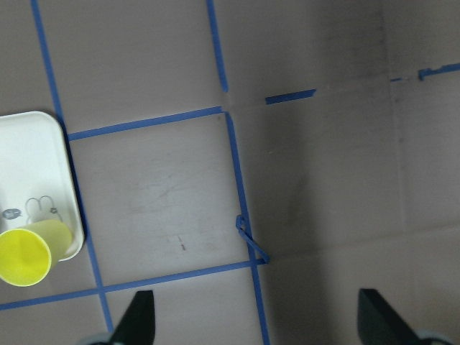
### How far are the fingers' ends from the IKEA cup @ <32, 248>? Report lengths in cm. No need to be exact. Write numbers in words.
forty-two centimetres

